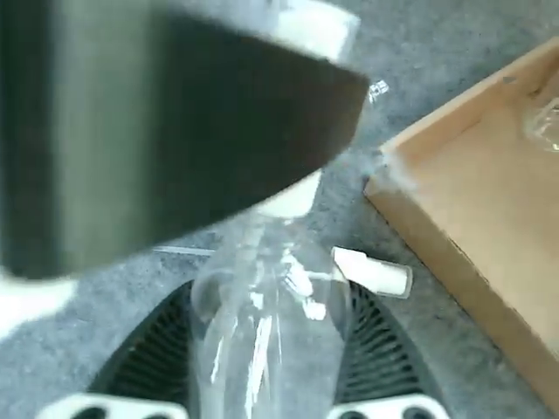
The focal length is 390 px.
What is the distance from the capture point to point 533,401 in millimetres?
184

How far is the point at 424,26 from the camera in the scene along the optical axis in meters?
0.295

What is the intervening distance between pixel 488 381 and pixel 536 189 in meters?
0.115

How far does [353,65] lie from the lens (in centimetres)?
27.8

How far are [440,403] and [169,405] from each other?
2.03 inches

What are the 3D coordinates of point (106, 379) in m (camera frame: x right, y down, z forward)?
(-0.036, 0.033, 0.077)

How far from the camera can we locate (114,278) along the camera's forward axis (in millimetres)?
208

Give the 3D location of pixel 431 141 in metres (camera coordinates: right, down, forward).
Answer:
(0.081, -0.039, 0.225)

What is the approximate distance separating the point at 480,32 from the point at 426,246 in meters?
0.191

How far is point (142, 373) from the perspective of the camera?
0.270 feet

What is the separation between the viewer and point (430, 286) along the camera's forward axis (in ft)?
0.682

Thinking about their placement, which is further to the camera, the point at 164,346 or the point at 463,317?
the point at 463,317

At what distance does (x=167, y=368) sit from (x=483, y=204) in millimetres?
202

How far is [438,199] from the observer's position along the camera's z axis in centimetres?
22.9

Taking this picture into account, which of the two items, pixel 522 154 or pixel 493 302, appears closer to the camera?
pixel 493 302

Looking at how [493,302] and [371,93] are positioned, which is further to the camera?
[371,93]

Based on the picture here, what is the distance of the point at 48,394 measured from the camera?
183 mm
